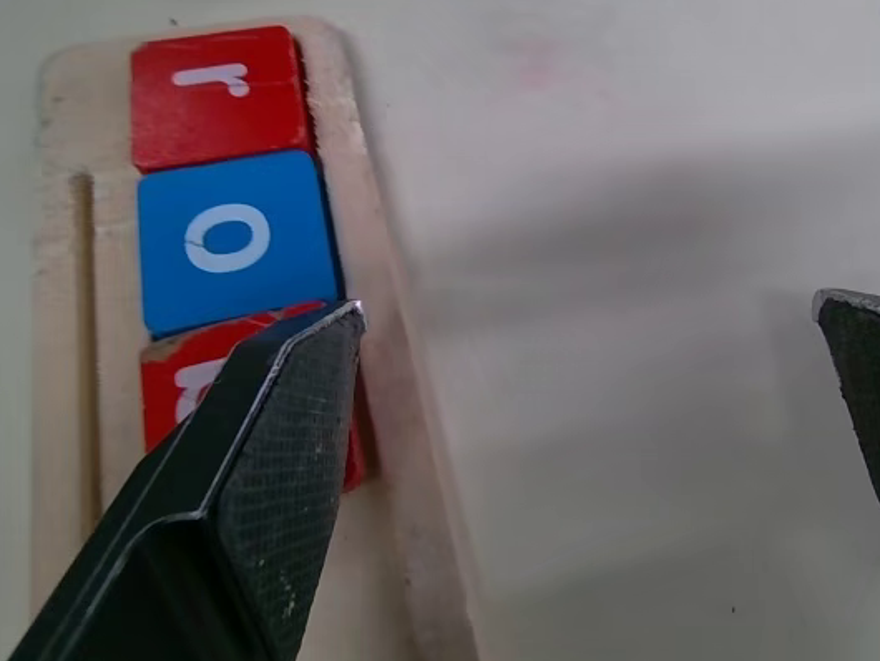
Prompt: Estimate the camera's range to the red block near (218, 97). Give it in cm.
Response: 12.1 cm

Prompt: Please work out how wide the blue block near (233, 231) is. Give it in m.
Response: 0.030 m

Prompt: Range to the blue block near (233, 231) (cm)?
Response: 10.9 cm

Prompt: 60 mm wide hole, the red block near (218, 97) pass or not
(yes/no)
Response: yes

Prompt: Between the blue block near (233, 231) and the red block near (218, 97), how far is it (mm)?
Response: 29 mm

